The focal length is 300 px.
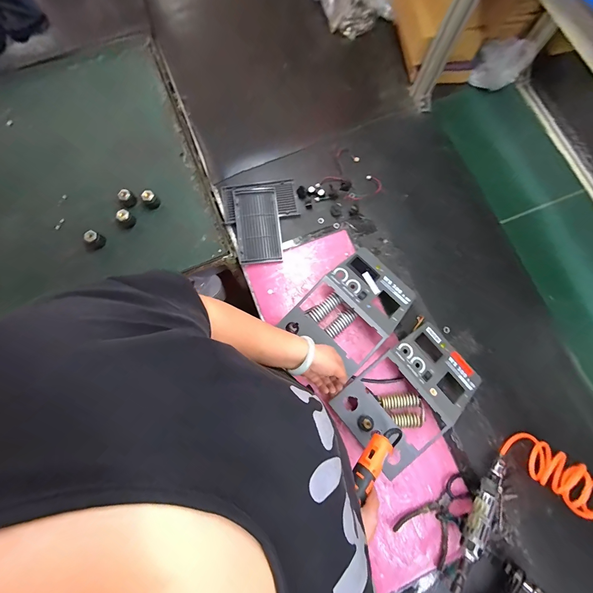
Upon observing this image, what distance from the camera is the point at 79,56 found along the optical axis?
906 mm

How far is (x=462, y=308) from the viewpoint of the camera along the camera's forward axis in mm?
747

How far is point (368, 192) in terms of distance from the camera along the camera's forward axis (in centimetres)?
80.6

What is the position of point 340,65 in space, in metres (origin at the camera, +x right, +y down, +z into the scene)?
(0.136, -0.712, 0.909)

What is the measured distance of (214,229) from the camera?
78.0 cm

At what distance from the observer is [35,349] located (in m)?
0.15

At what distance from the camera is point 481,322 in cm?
73.8

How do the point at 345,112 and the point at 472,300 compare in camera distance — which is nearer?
the point at 472,300

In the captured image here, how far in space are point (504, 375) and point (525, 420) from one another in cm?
11.5

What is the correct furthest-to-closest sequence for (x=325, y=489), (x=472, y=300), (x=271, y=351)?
(x=472, y=300)
(x=271, y=351)
(x=325, y=489)

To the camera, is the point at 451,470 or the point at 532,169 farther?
the point at 532,169

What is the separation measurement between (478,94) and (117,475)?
1.20m

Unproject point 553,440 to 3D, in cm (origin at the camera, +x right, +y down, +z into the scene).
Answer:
(60.2, 33.8, 69.3)

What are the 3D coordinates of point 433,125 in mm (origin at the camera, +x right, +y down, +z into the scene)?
(392, -488, 845)

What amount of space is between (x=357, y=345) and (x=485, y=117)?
2.631ft

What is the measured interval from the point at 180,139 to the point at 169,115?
0.08 metres

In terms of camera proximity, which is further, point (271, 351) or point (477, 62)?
point (477, 62)

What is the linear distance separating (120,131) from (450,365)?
109.7cm

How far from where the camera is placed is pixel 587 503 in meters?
0.60

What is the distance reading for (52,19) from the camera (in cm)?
93.1

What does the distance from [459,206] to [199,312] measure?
2.391 ft

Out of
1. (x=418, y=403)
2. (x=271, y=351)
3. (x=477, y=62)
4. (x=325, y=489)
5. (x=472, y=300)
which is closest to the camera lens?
(x=325, y=489)

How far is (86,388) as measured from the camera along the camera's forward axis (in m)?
0.15
